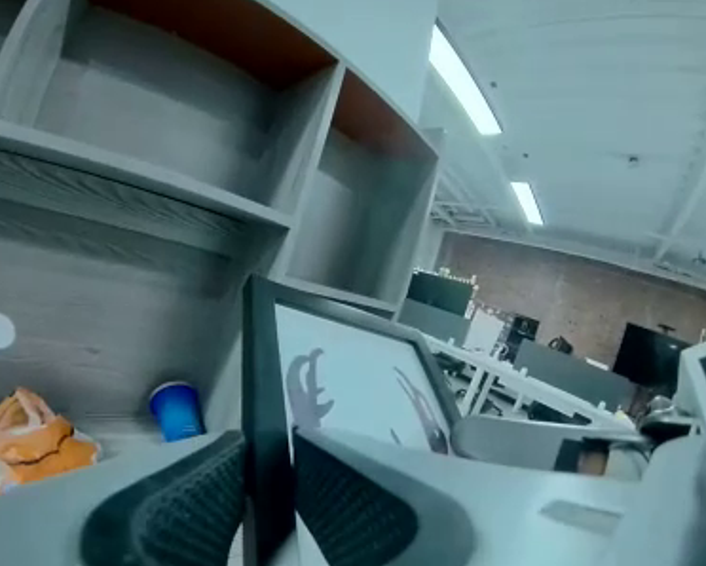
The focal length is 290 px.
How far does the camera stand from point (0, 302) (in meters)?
0.168

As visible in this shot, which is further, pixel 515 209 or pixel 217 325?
pixel 515 209

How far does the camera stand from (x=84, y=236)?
0.770ft

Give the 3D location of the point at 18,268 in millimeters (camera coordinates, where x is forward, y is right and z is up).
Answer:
(181, -370, 22)

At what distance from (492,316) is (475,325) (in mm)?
162

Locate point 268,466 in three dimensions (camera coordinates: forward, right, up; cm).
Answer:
(9.7, -2.9, -7.2)

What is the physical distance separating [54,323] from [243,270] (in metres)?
0.262

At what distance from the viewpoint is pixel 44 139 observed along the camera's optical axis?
0.116 m

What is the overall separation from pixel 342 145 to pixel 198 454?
52.1 centimetres

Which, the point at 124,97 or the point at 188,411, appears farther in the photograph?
the point at 188,411

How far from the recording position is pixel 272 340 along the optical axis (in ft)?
0.421

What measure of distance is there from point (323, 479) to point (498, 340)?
268.8cm

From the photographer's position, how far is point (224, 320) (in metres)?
0.363

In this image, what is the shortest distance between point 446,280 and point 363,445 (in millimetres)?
2708

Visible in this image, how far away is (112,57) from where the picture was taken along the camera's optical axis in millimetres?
209

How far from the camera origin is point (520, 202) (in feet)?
11.419

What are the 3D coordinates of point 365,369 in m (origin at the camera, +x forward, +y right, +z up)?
(0.155, 0.008, -0.047)

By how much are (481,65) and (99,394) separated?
2.813m

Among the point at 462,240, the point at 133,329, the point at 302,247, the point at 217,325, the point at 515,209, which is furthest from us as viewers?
the point at 462,240

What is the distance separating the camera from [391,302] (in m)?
0.503

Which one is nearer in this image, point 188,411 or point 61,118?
point 61,118

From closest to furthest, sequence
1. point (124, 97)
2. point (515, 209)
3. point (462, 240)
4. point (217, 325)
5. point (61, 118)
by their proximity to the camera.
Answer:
1. point (61, 118)
2. point (124, 97)
3. point (217, 325)
4. point (515, 209)
5. point (462, 240)

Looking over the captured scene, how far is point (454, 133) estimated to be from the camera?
301.2cm
